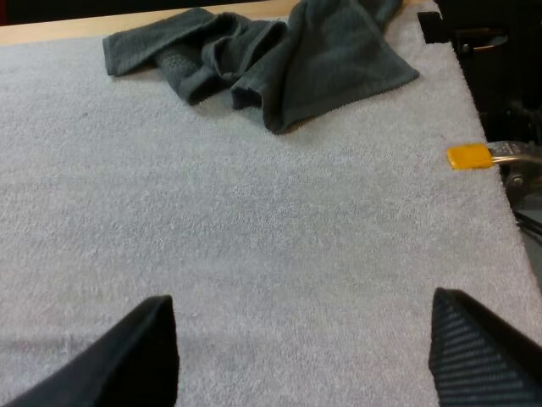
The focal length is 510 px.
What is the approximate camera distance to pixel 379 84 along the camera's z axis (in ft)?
1.754

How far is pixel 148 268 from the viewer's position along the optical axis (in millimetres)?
414

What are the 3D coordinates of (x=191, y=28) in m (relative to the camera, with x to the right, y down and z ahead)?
(-0.096, -0.205, 0.581)

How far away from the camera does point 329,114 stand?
0.517 meters

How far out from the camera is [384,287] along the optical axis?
38.0 cm

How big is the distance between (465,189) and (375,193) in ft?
0.242

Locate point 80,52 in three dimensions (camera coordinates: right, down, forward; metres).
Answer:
(-0.242, -0.195, 0.641)

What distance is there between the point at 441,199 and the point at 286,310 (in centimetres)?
16.2

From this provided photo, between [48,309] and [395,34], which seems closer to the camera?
[48,309]

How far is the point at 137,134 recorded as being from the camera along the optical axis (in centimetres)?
52.7

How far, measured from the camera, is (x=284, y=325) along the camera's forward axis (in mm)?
368

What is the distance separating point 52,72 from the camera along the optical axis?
61.9 centimetres

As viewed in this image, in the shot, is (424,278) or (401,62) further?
(401,62)

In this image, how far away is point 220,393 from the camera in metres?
0.343

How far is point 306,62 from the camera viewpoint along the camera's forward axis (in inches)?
21.65

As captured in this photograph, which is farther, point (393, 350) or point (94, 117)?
point (94, 117)

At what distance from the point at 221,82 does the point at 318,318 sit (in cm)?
29.6

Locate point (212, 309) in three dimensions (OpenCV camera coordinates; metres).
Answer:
(-0.048, 0.073, 0.382)

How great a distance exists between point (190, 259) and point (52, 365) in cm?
12.3

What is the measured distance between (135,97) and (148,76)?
0.120 feet

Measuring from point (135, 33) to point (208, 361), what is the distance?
42.1 cm
